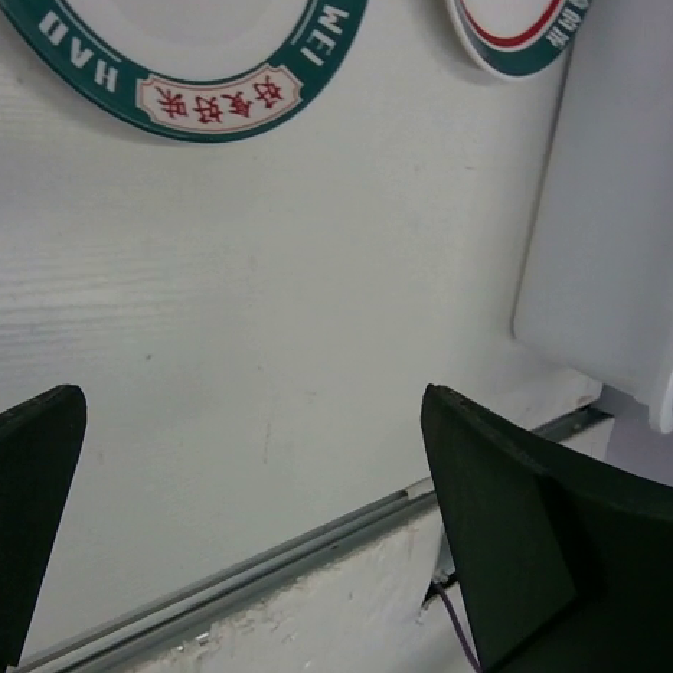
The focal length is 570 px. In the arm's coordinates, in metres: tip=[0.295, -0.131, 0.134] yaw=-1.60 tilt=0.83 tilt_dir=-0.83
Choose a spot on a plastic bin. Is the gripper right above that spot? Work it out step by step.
Plastic bin: at (630, 226)
Going straight down, the gripper lands at: (69, 289)
Error right in the picture ≈ 0.390 m
Error up in the picture ≈ -0.002 m
Picture right, in the arm's axes = (cos(yaw), sin(yaw)) = (cos(-1.60), sin(-1.60)) = (-0.029, -1.000)
Picture up, in the arm's axes = (-sin(yaw), cos(yaw)) = (1.000, -0.029)
Move = error right × picture right + error up × picture up = 0.390 × (-0.029, -1.000) + (-0.002) × (1.000, -0.029) = (-0.013, -0.390) m
Target = tip + move = (0.295, -0.131) + (-0.013, -0.390) = (0.282, -0.521) m
Distance to move = √((-0.013)² + (-0.390)²) = 0.390 m
Lined up (within 0.02 m)? 0.390 ≥ 0.02, so no
